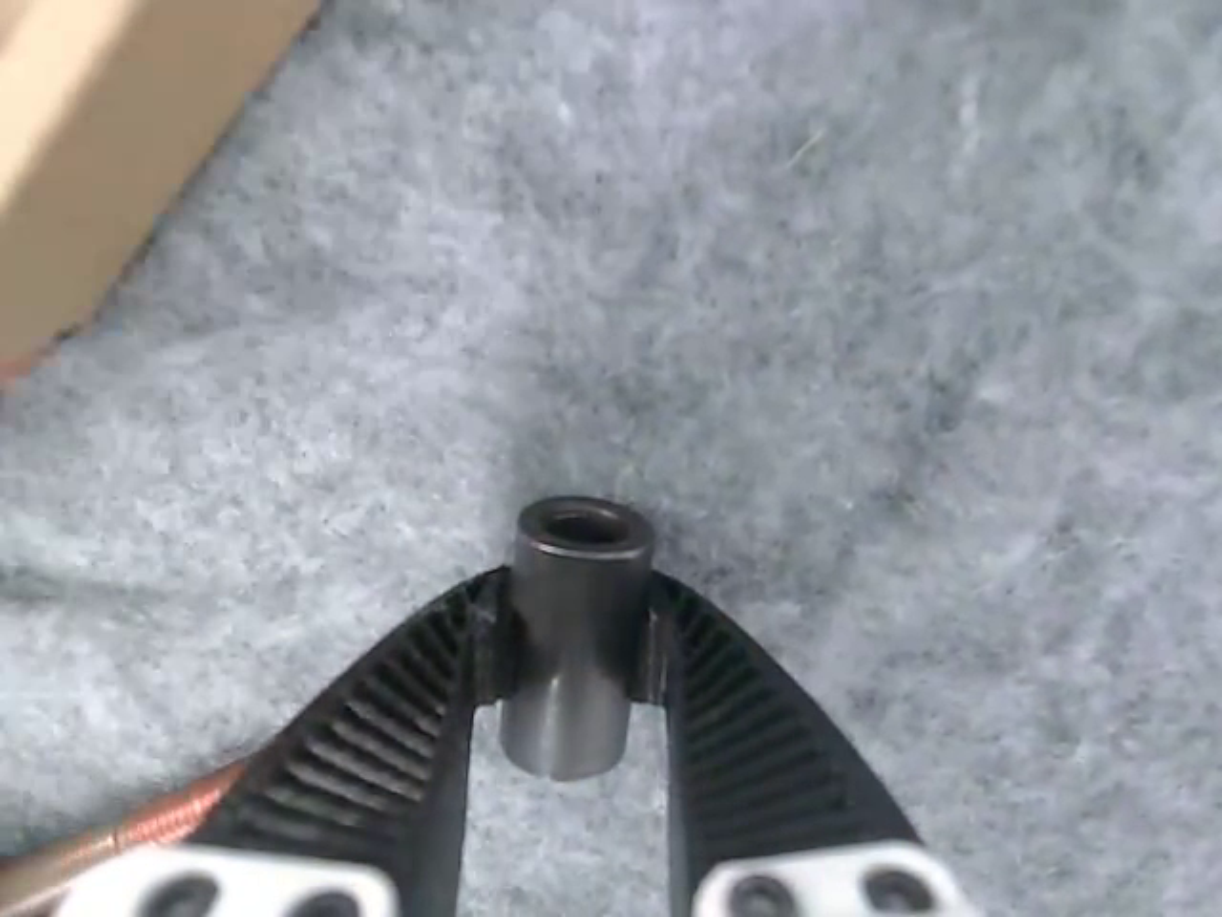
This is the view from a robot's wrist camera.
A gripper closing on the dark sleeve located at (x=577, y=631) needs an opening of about 2.4 cm.
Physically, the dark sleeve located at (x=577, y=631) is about 3.8 cm in length.
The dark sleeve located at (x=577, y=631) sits 10.7 cm from the camera.
